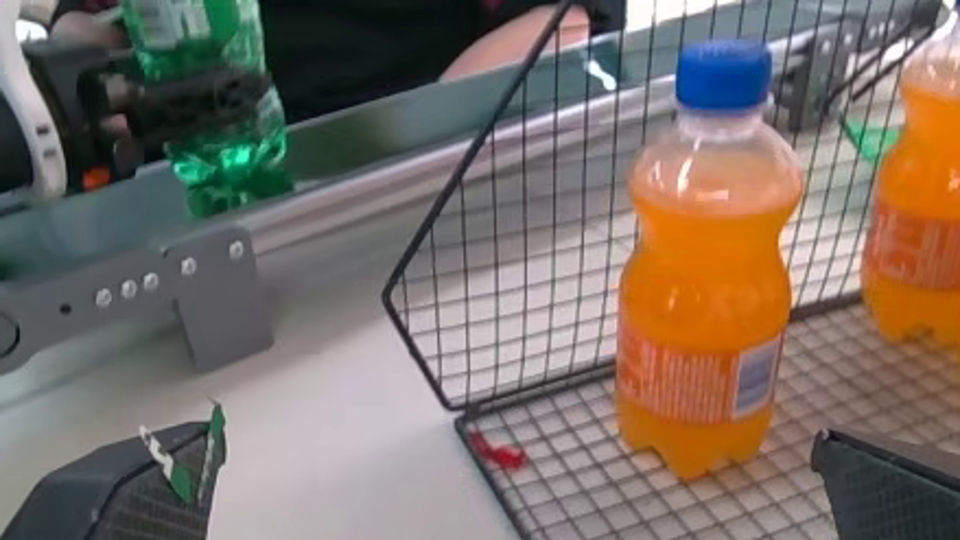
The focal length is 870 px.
[INFO] the bottle at 718,182 longest visible dimension: 16.0 cm
[INFO] estimated width of the bottle at 718,182: 5.1 cm
[INFO] depth to the bottle at 718,182: 27.4 cm
